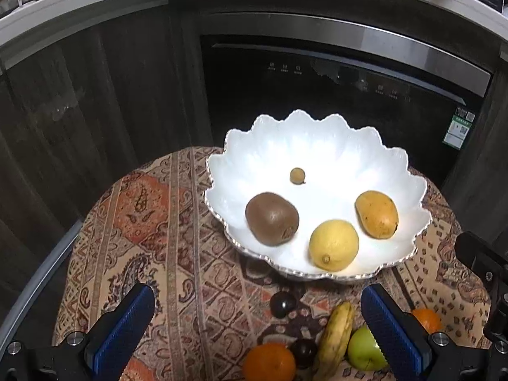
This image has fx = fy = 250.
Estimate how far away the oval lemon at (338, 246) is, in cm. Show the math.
True size ≈ 5.2 cm
Opposite edges: (310, 236), (357, 254)
Size in the image = √((357 - 310)² + (254 - 236)²) = 50 px
Distance from the camera = focal length × true size / size in the image = 250 × 5.2 / 50 = 26.0 cm
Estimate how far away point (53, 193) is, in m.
0.332
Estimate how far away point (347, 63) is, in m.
0.384
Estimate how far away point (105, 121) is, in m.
0.389
